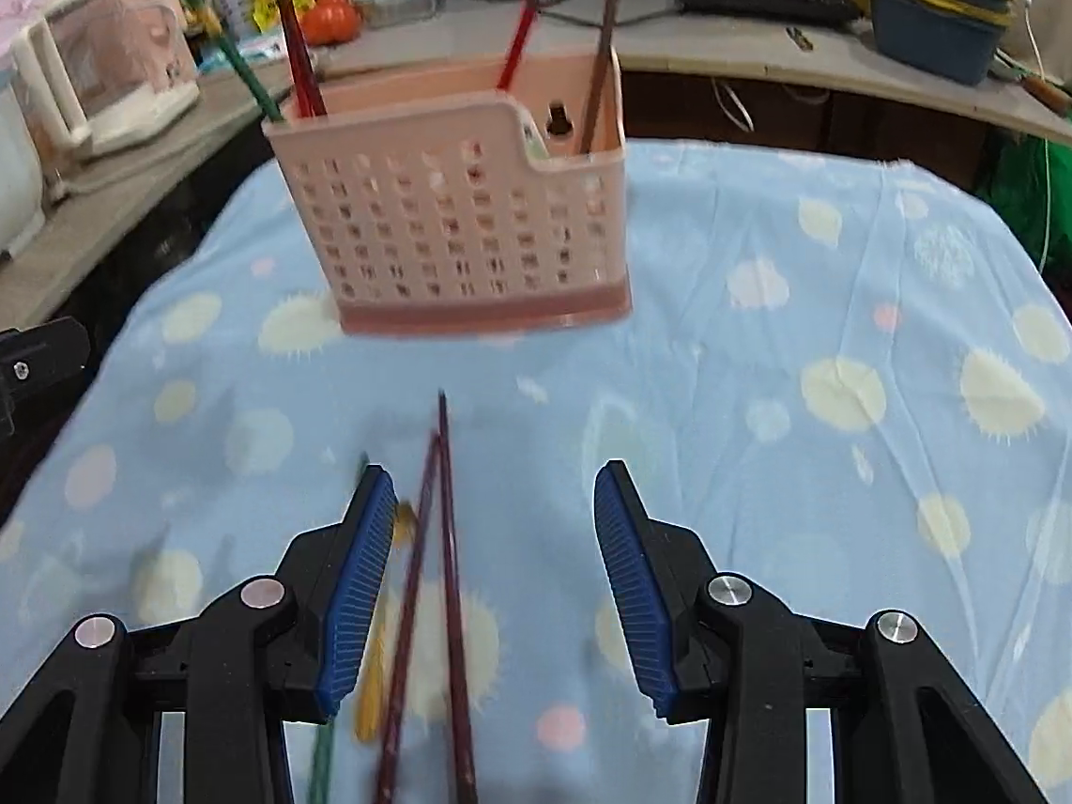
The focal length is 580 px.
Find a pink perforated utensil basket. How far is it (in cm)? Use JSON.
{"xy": [430, 213], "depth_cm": 29.8}
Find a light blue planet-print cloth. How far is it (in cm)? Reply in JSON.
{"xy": [842, 378], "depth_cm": 27.7}
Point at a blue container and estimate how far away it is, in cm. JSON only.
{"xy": [946, 43], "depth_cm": 49.2}
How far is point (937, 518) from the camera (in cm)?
20.8
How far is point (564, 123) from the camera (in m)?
0.316
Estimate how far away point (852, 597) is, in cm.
19.7
